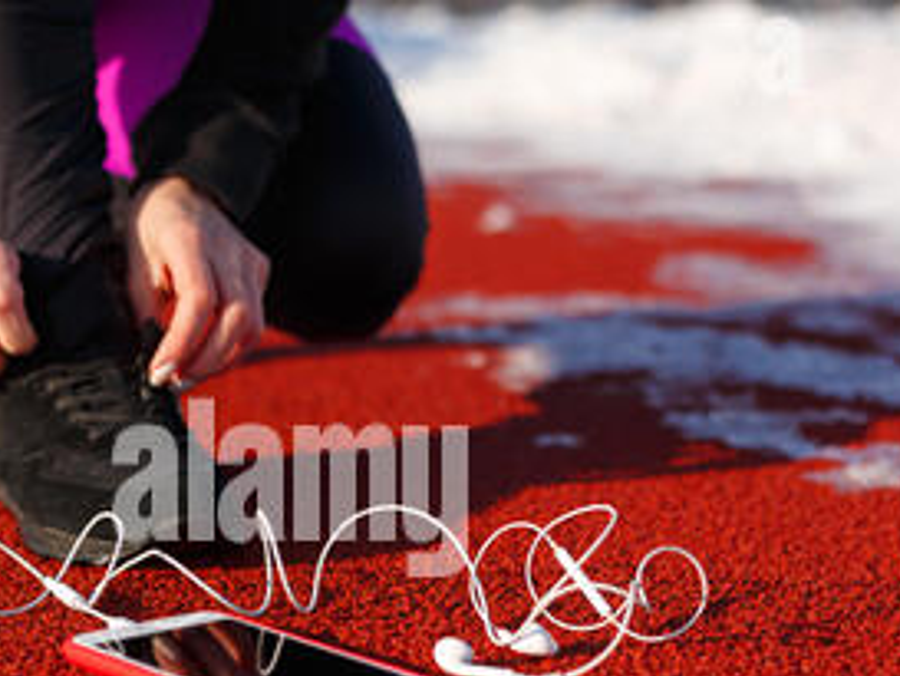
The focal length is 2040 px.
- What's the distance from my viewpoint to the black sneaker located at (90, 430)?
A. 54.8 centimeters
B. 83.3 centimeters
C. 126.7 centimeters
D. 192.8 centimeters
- B
